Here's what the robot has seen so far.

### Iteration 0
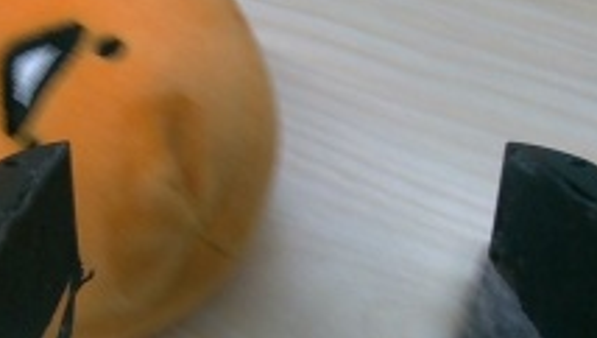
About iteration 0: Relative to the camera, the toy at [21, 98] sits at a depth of 11.1 centimetres.

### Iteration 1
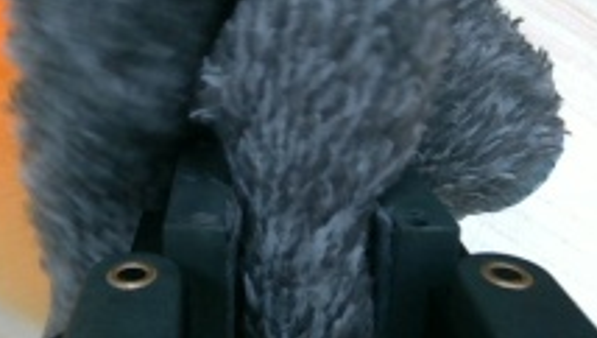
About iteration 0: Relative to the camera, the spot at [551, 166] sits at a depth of 9.2 centimetres.
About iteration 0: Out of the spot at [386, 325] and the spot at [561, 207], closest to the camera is the spot at [561, 207].
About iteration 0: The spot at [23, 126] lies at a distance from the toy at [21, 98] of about 0.5 centimetres.
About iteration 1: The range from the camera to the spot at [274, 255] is 7.7 centimetres.
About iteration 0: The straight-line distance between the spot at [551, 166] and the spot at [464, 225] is 12.5 centimetres.
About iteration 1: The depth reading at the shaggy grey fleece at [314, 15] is 7.2 centimetres.
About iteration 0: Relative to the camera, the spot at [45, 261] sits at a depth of 8.0 centimetres.
